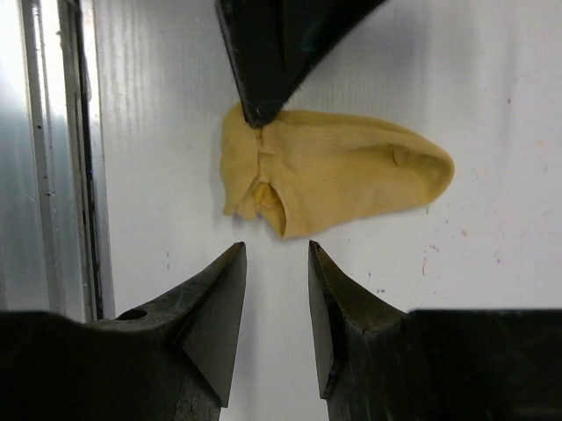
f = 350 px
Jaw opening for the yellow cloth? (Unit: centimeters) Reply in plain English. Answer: It's about 7.2 cm across.
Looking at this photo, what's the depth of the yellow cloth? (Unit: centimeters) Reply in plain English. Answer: I'd estimate 21.7 cm.
